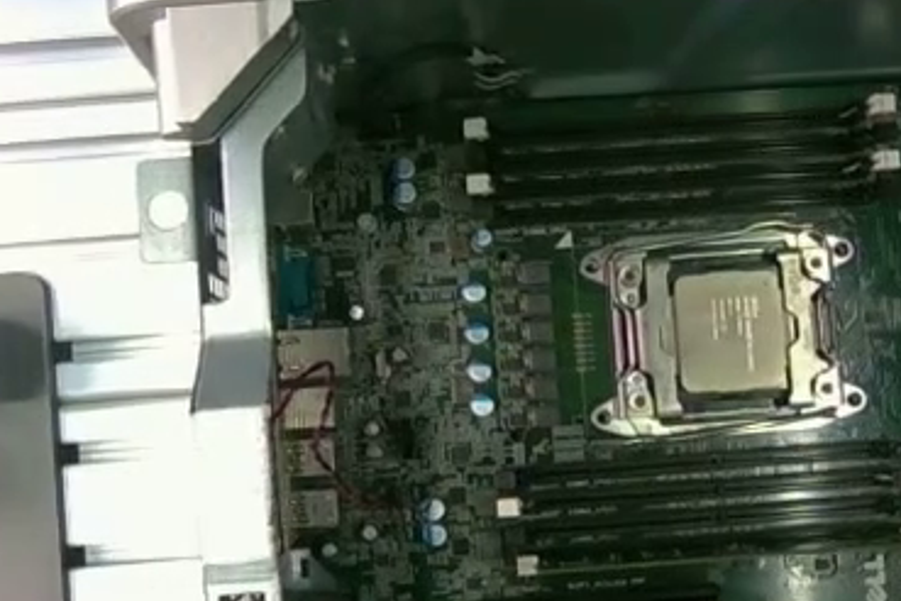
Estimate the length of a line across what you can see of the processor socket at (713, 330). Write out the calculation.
Actual span ≈ 8.0 cm
Edges: (613, 337), (830, 323)
Apparent span = √((830 - 613)² + (337 - 323)²) = 217 px
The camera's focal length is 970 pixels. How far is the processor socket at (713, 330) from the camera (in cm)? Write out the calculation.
Distance from the camera = focal length × actual span / apparent span = 970 × 8.0 / 217 = 35.8 cm
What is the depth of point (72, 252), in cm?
37.6
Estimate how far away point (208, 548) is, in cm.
20.4
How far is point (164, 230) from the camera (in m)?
0.223
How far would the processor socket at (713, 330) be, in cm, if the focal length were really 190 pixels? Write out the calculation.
Distance from the camera = focal length × actual span / apparent span = 190 × 8.0 / 217 = 7.0 cm
